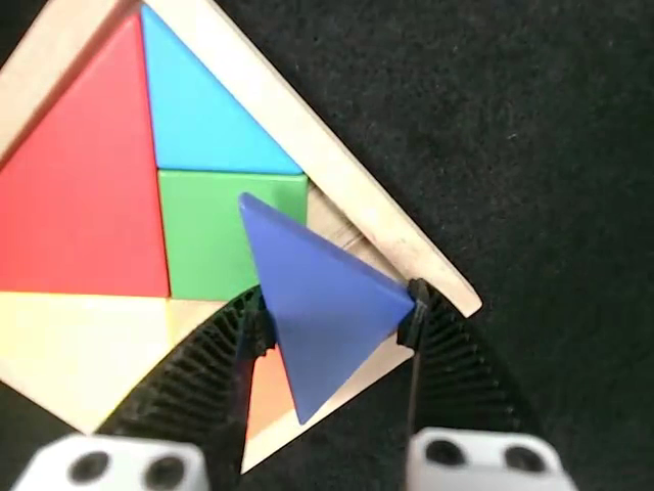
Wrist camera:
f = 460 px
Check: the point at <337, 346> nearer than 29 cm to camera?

yes

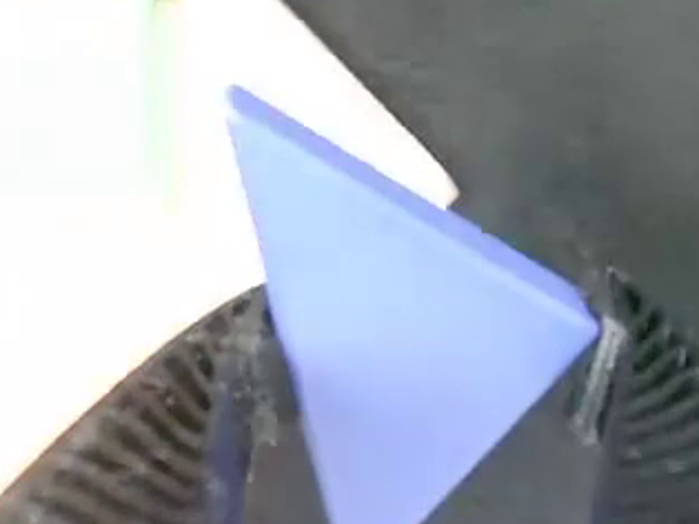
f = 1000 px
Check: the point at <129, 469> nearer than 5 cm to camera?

no

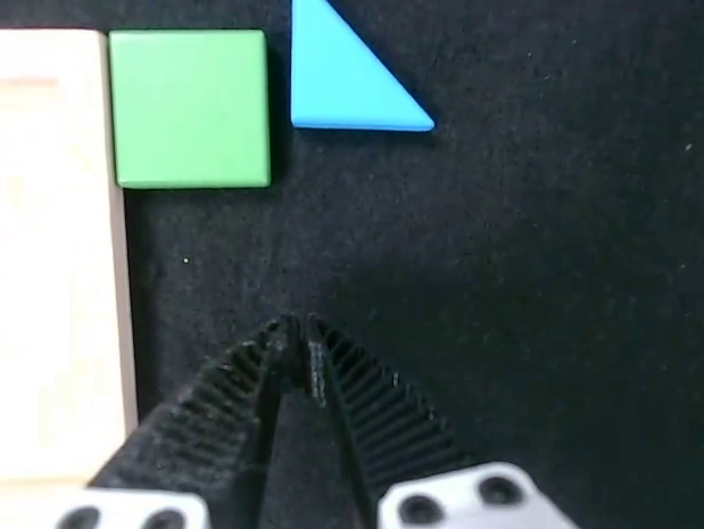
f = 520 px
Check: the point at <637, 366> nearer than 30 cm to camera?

yes

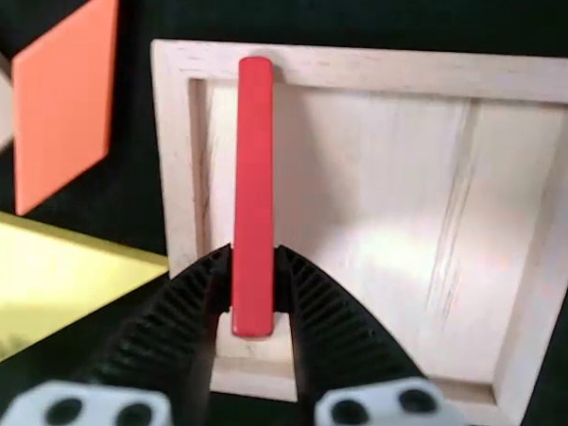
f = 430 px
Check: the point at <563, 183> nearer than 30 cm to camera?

yes

